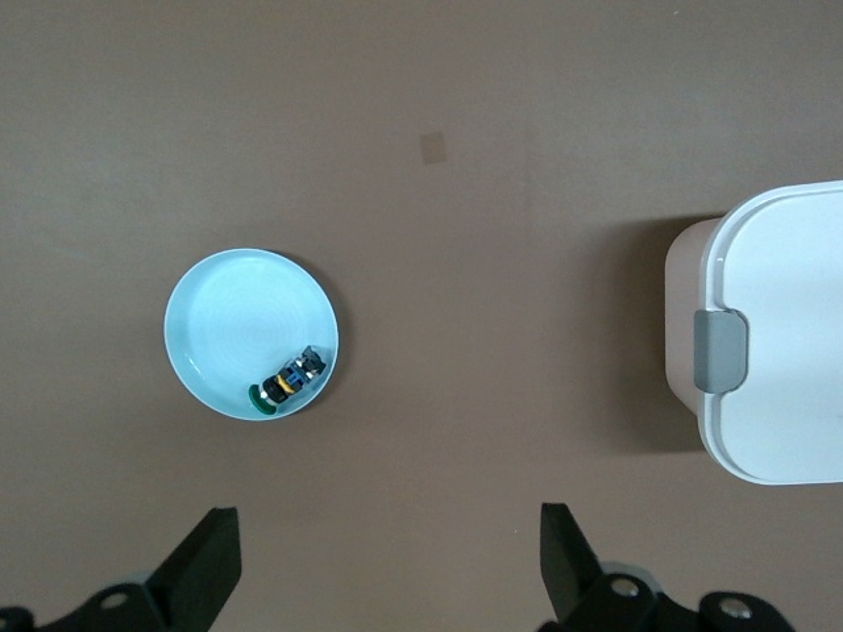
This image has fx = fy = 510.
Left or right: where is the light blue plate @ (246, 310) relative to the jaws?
Left.
